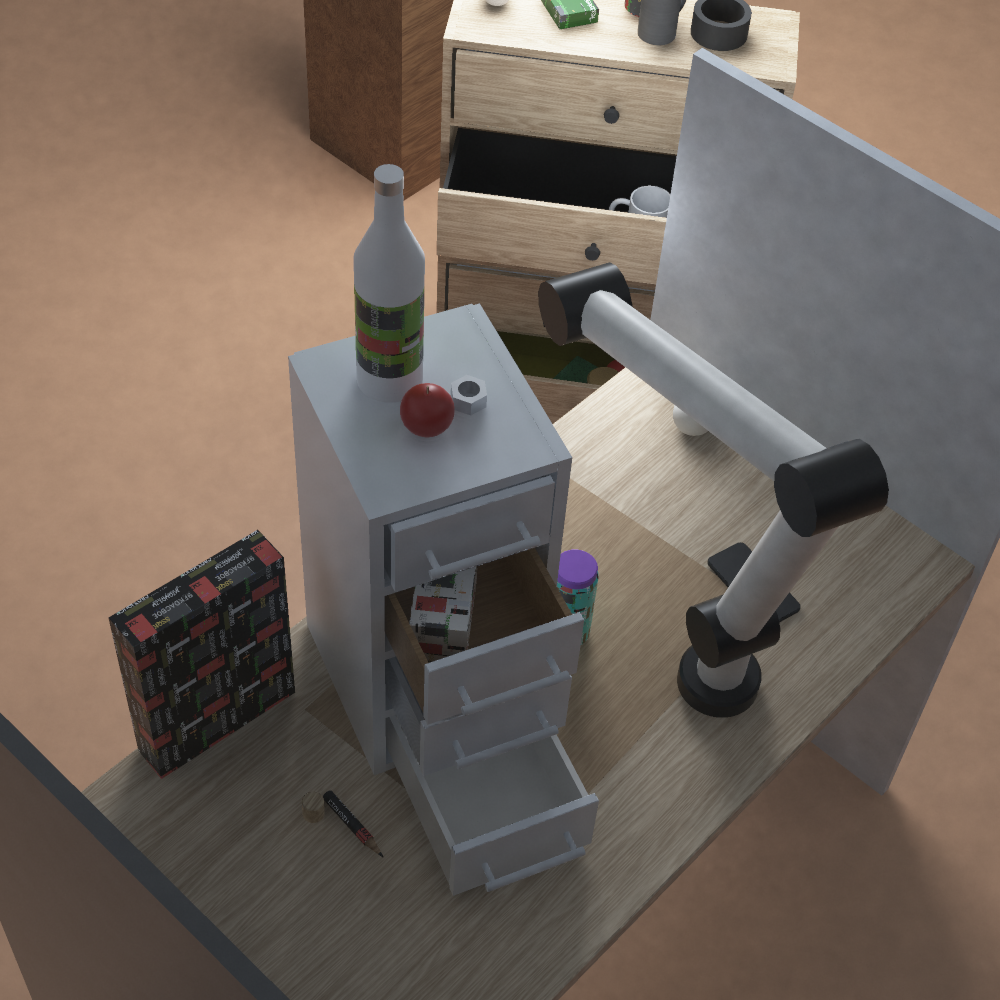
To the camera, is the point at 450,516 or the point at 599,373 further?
the point at 599,373

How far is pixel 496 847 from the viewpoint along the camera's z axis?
207.4cm

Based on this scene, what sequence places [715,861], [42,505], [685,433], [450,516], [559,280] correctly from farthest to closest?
[42,505] → [715,861] → [685,433] → [559,280] → [450,516]

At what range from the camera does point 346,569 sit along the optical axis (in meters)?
2.023

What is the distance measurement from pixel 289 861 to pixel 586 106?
1480mm

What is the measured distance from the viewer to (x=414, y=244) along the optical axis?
70.85 inches

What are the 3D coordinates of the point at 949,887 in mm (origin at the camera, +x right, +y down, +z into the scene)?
(767, 661, 2922)

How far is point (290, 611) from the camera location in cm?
322.0

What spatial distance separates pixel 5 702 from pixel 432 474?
149.1 centimetres

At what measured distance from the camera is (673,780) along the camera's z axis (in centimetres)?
226.6

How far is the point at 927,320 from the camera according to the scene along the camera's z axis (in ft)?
7.579

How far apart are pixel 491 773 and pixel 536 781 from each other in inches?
2.35

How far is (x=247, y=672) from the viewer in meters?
2.205

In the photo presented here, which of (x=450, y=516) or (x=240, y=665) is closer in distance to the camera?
(x=450, y=516)

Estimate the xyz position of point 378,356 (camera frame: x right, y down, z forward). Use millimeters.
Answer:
(-134, -158, 1885)

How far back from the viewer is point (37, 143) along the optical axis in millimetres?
4034

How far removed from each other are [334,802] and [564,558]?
441 mm

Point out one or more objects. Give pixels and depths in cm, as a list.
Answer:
- bottle (389, 296): 181.2 cm
- nut (471, 388): 194.9 cm
